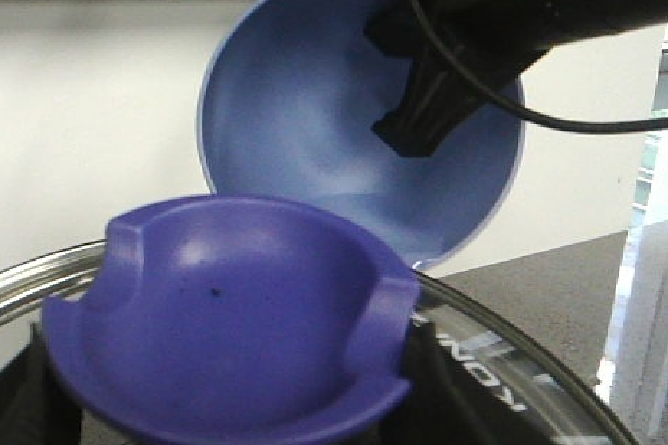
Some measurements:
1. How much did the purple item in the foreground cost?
Can't tell from the photo
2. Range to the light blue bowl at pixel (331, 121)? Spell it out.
thirty-four centimetres
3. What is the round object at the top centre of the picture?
A blue bowl
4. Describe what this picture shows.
A purple cup-shaped piece sits in front of a clear round rim with white lettering, while black gripper parts reach over a blue bowl behind it, with a speckled grey surface and a pale wall in the background.
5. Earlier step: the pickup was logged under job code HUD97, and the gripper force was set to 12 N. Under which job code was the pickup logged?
HUD97
